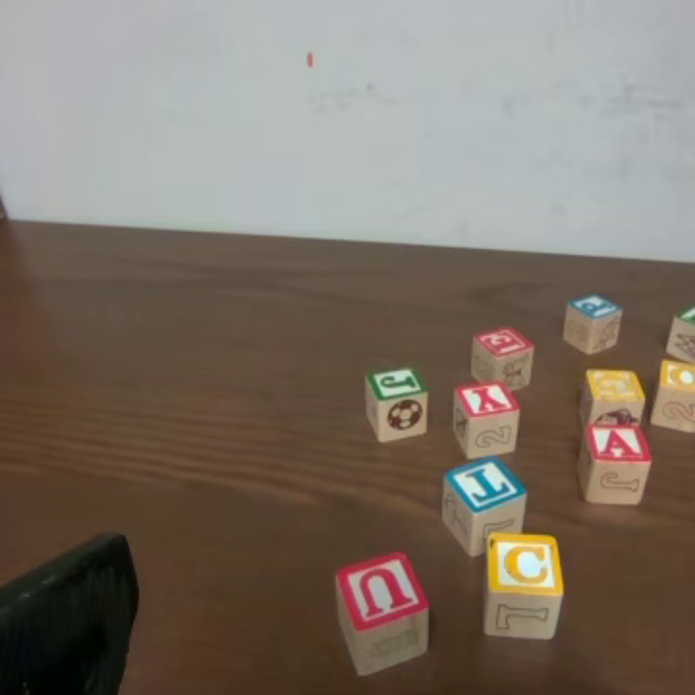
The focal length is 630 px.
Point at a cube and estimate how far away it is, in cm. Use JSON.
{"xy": [483, 491], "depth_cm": 29.6}
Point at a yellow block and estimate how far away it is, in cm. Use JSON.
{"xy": [522, 568], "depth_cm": 25.8}
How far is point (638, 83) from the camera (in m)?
0.530
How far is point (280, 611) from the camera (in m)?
0.274
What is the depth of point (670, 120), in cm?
54.0
